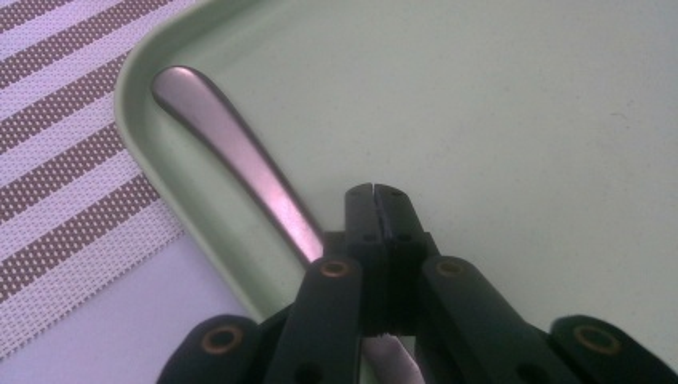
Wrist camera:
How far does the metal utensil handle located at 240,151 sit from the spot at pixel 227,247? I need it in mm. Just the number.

33

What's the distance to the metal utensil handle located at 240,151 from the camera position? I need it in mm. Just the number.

118

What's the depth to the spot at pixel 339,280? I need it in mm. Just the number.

63

